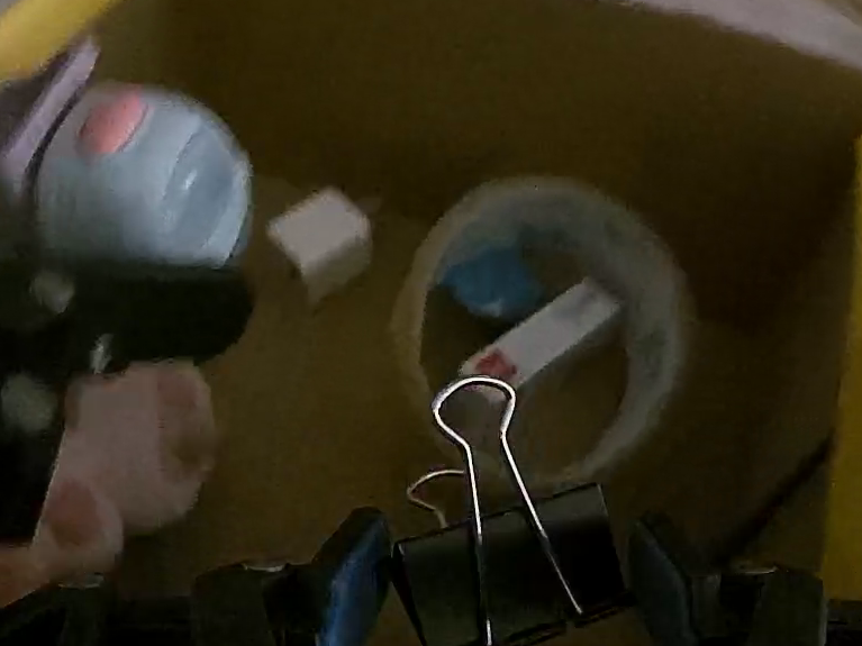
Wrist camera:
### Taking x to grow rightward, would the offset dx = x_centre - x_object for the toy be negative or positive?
Positive

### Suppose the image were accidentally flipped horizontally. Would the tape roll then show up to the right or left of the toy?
Left

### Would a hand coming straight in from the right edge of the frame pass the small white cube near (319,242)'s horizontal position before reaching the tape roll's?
No

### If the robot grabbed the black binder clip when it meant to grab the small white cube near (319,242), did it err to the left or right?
Right

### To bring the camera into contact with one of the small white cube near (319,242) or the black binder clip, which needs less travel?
The black binder clip

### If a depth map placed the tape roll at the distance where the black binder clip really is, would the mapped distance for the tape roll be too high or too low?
Too low

